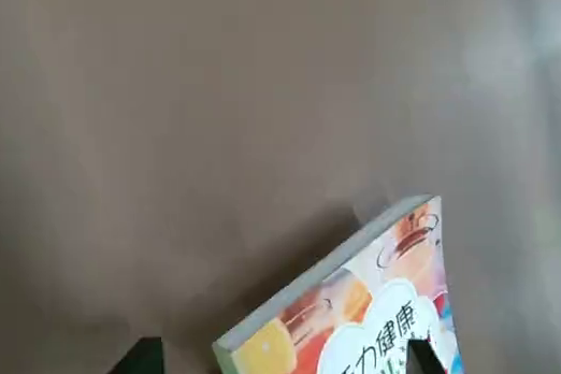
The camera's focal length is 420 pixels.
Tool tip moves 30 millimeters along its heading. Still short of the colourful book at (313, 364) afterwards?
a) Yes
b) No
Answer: a) Yes
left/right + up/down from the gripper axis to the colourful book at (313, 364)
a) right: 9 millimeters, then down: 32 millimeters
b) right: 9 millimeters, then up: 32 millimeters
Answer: a) right: 9 millimeters, then down: 32 millimeters
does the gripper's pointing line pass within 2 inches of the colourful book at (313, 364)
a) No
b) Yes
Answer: b) Yes
